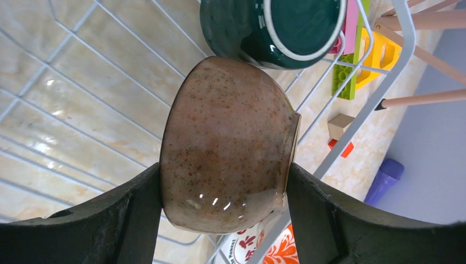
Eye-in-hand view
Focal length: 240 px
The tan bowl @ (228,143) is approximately 7 cm in width.
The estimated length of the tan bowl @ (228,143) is 10 cm.
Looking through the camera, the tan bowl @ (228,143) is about 12 cm away.
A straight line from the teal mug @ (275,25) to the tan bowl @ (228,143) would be 8 cm long.
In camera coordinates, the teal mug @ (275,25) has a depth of 15 cm.
